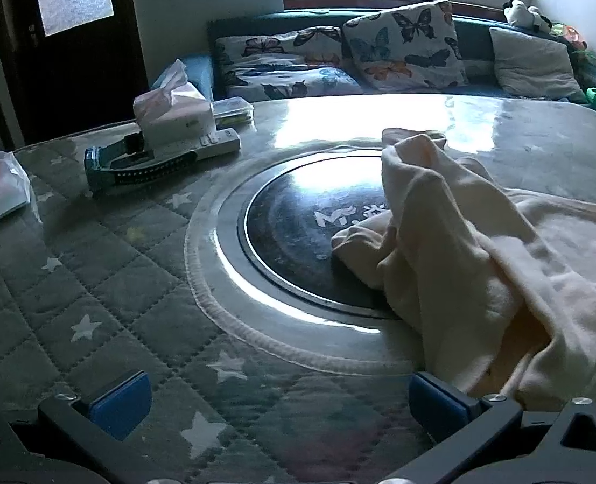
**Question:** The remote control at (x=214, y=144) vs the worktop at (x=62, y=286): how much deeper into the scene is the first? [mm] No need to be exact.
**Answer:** 155

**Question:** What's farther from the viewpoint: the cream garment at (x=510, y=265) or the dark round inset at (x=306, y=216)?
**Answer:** dark round inset

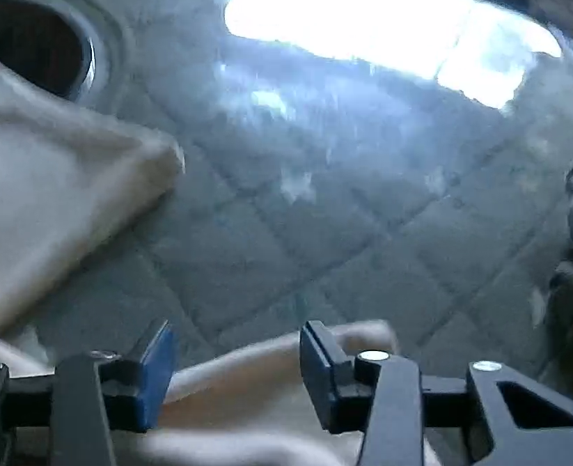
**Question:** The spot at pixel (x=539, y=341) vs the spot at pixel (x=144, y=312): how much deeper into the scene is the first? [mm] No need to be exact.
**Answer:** 40

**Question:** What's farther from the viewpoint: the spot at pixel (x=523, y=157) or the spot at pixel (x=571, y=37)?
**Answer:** spot at pixel (x=571, y=37)

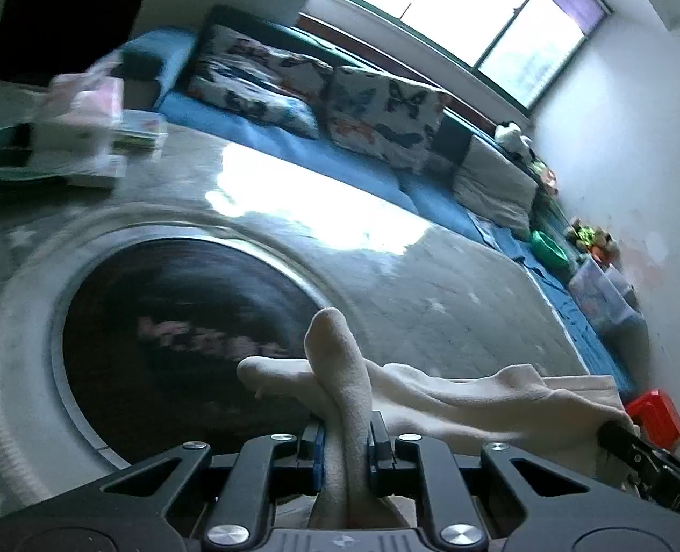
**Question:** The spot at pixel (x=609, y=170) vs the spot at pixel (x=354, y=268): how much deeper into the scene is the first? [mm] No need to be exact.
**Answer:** 1776

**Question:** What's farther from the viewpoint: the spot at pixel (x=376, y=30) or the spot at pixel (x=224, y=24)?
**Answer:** spot at pixel (x=376, y=30)

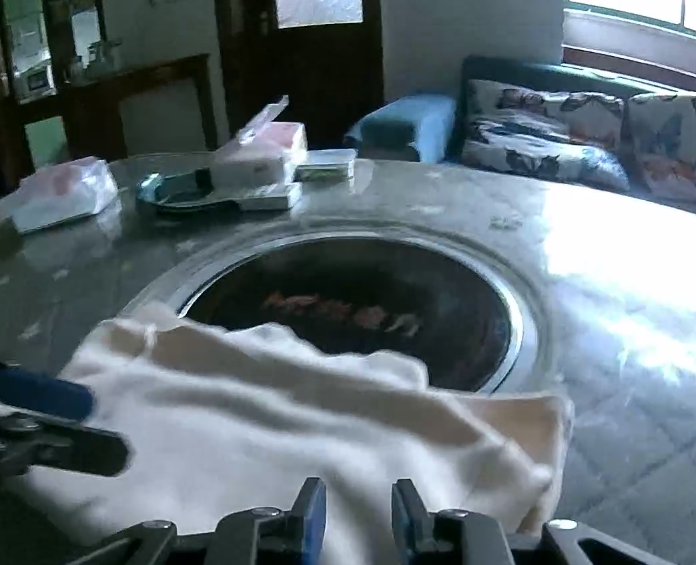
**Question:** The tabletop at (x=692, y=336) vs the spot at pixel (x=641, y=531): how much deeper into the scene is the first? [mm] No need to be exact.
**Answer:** 121

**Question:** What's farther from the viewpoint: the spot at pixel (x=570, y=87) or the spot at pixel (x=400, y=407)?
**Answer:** spot at pixel (x=570, y=87)

